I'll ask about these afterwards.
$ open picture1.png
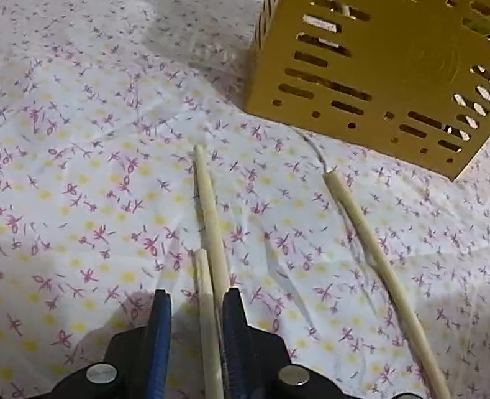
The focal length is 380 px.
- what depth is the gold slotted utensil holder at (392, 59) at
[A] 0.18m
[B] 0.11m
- A
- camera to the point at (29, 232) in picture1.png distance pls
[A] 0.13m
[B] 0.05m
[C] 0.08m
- A
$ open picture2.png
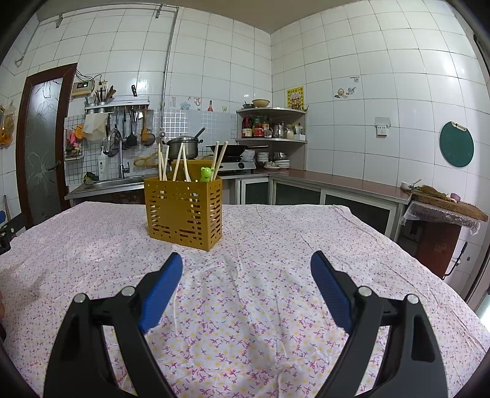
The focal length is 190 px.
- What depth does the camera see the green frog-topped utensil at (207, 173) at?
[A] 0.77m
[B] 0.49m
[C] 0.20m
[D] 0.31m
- D
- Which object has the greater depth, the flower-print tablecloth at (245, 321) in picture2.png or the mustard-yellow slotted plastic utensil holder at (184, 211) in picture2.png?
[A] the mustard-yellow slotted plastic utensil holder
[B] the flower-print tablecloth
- A
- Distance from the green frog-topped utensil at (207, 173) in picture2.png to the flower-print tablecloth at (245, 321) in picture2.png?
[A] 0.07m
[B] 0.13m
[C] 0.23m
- C
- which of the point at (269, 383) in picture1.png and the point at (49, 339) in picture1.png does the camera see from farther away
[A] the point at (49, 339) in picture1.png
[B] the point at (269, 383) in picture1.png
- A
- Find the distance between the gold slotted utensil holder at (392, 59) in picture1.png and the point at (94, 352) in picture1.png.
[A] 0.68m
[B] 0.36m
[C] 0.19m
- C
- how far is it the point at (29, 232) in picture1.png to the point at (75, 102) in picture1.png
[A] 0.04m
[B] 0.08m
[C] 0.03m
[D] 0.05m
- B
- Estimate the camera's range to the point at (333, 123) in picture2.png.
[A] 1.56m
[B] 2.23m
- A
